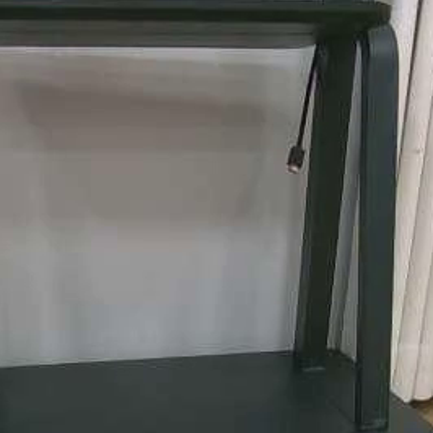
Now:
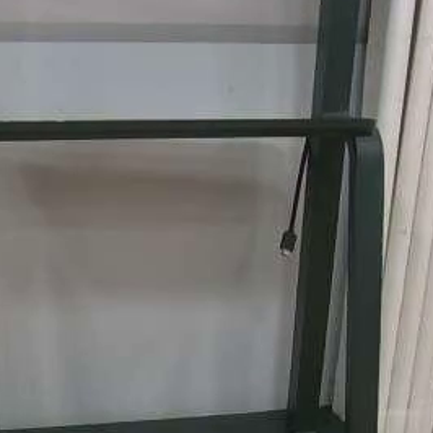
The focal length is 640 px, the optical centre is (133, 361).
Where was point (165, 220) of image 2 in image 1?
[167, 144]
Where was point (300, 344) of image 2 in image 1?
[308, 272]
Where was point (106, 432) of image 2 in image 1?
[105, 368]
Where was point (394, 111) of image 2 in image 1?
[409, 20]
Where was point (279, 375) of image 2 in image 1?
[285, 314]
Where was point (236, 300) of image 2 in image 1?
[241, 233]
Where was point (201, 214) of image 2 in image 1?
[204, 138]
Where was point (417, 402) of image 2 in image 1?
[430, 337]
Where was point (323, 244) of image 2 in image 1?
[333, 163]
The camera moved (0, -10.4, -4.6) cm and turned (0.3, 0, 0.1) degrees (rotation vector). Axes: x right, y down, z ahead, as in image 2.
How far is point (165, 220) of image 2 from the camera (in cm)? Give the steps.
Match in image 1: (167, 144)
Lens distortion: small
With the camera's turn undone = (167, 144) rotated by (-0.3, 0, -0.1) degrees = (167, 148)
Shift in y = 148 − 220 = -72 px
Pixels from centre = 148 − 361 = -213 px
Depth = (focal length × move down − pixels from centre × move ahead) ÷ shift = (640 × (-10.4) − (-213) × (-4.6)) ÷ (-72) = (-6656 − 979.8) ÷ (-72) = -7635.8 ÷ (-72) = 106.1 cm
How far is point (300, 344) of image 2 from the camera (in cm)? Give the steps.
Match in image 1: (308, 272)
Lens distortion: small
With the camera's turn undone = (308, 272) rotated by (-0.3, 0, -0.1) degrees = (308, 275)
Shift in y = 275 − 344 = -69 px
Pixels from centre = 275 − 361 = -86 px
Depth = (focal length × move down − pixels from centre × move ahead) ÷ shift = (640 × (-10.4) − (-86) × (-4.6)) ÷ (-69) = (-6656 − 395.6) ÷ (-69) = -7051.6 ÷ (-69) = 102.2 cm
